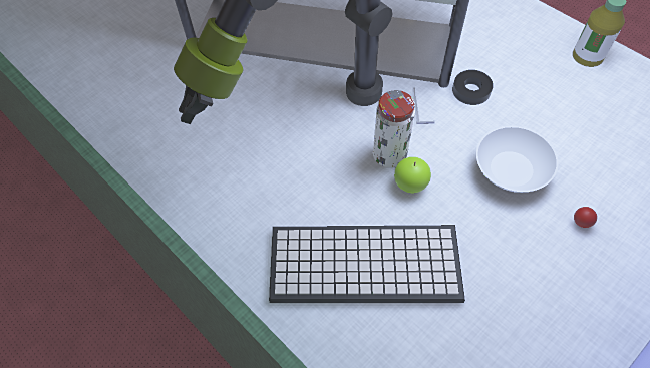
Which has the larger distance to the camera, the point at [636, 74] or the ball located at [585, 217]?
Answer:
point at [636, 74]
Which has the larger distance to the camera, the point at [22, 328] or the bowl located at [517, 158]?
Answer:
point at [22, 328]
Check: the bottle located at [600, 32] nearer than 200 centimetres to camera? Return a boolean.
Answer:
true
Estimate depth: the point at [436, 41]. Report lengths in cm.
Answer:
117.0
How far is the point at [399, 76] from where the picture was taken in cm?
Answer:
113.6
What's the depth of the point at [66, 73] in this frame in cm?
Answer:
116.8
